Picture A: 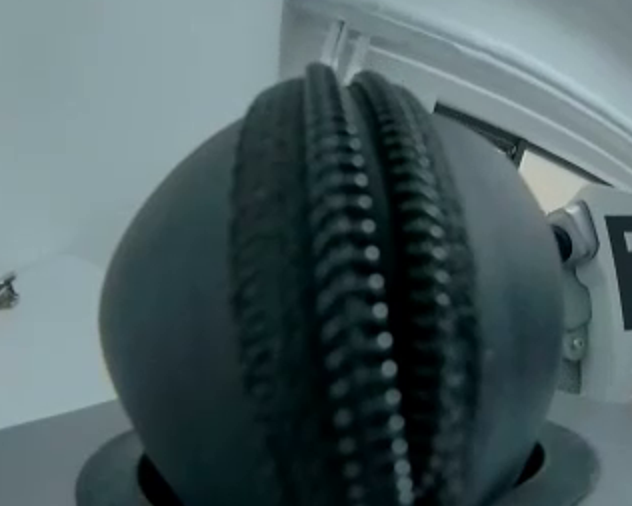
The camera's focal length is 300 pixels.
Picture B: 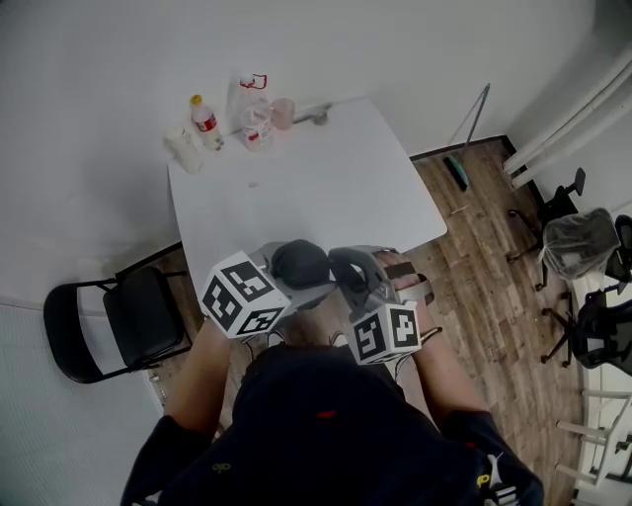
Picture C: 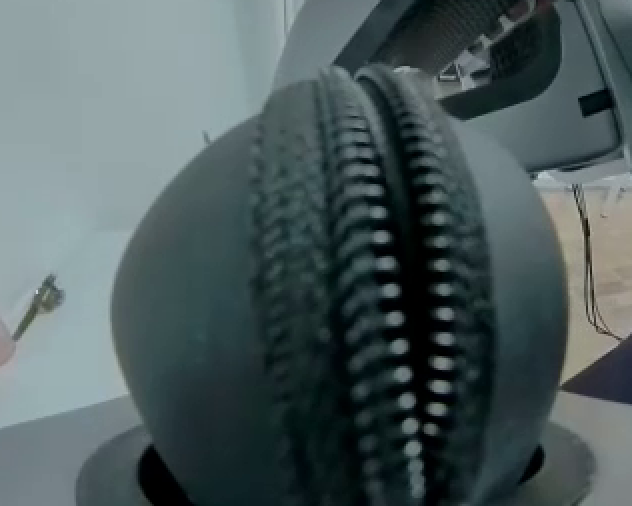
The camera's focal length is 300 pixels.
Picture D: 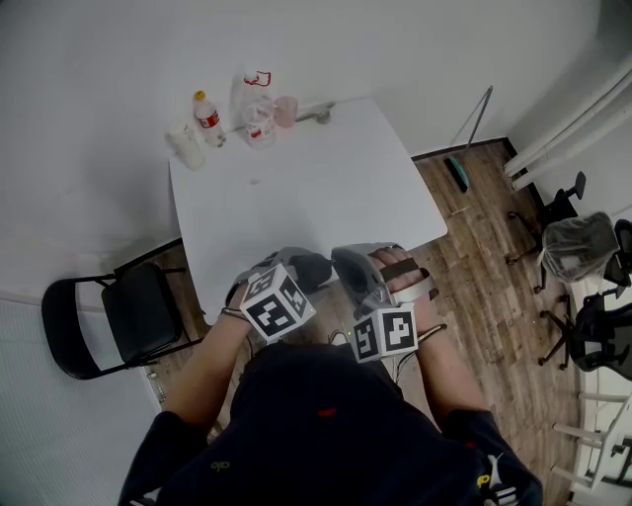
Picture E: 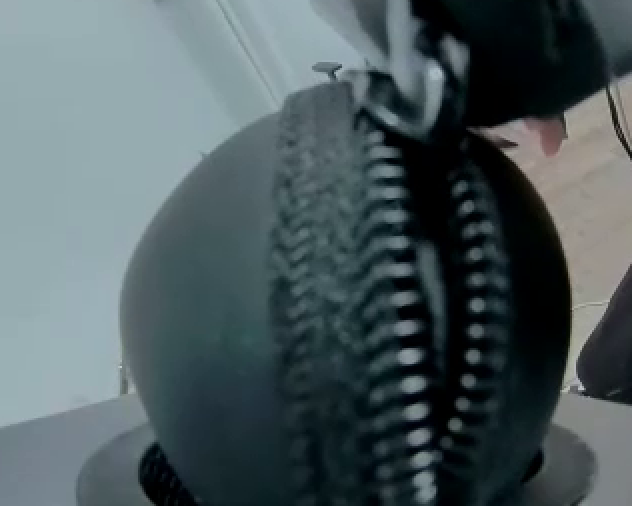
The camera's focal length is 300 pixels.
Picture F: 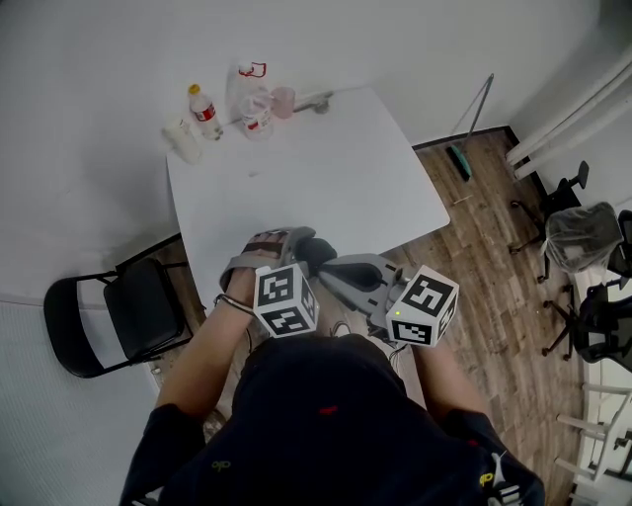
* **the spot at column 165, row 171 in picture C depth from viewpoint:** 3.4 feet
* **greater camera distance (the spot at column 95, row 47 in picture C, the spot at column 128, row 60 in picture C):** the spot at column 128, row 60 in picture C
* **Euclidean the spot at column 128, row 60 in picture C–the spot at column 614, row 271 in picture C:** 10.8 feet
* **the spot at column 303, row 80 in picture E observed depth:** 6.1 feet
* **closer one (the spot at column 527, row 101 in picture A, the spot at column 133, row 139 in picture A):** the spot at column 133, row 139 in picture A
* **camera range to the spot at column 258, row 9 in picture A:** 4.0 feet
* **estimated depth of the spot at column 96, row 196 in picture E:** 2.3 feet
